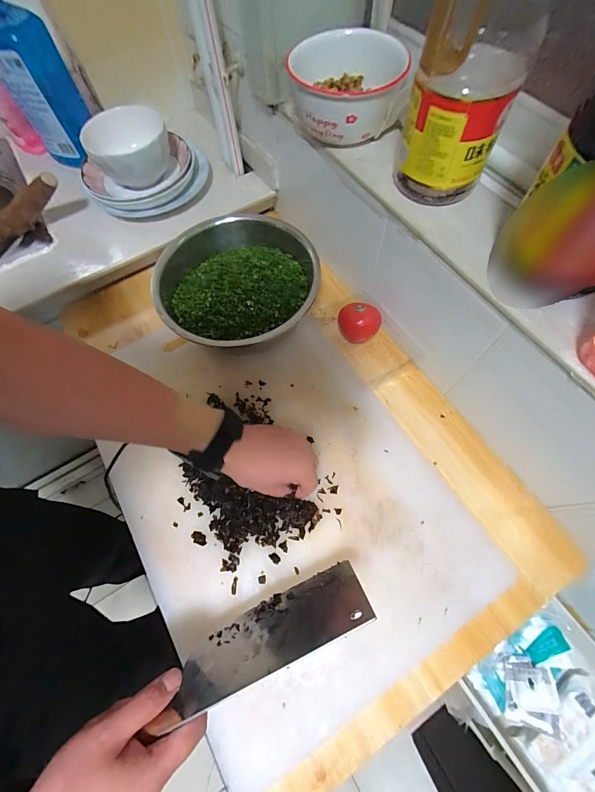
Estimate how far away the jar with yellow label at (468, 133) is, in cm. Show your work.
Edge pixels: (489, 44), (415, 202)
Real size: about 18.2 cm
Apparent size = sqrt((489 - 415)^2 + (202 - 44)^2) = 174 px
Focal length: about 330 px
Distance from the camera = focal length * real size / apparent size = 330 * 18.2 / 174 = 34.5 cm
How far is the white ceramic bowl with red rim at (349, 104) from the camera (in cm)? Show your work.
Edge pixels: (287, 75), (411, 75)
Real size: about 15.9 cm
Apparent size = 411 - 287 = 124 px
Distance from the camera = focal length * real size / apparent size = 330 * 15.9 / 124 = 42.3 cm
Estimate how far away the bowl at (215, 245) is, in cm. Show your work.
Edge pixels: (150, 282), (320, 282)
Real size: about 27.7 cm
Apparent size = 320 - 150 = 170 px
Distance from the camera = focal length * real size / apparent size = 330 * 27.7 / 170 = 53.8 cm
